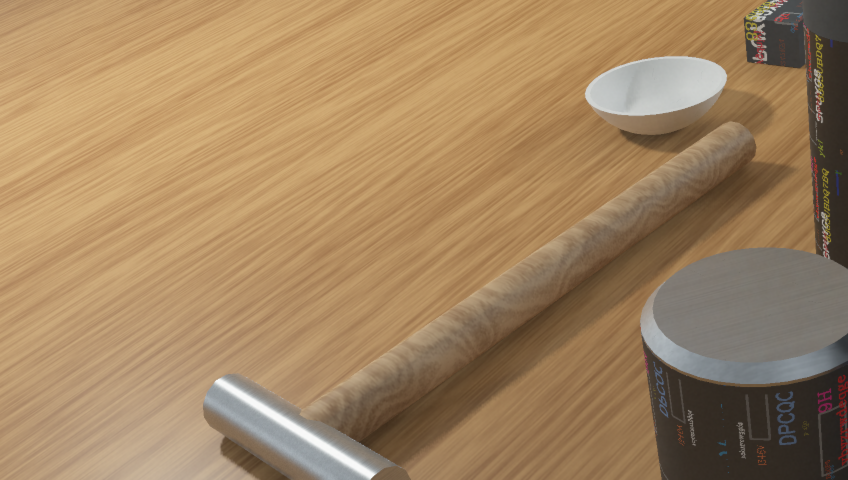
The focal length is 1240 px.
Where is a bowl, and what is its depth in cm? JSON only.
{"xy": [656, 93], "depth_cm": 76.1}
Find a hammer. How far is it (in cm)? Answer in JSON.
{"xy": [461, 329], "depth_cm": 54.8}
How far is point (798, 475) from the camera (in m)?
0.34
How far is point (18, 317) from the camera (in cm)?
69.0
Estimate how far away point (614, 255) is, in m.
0.60
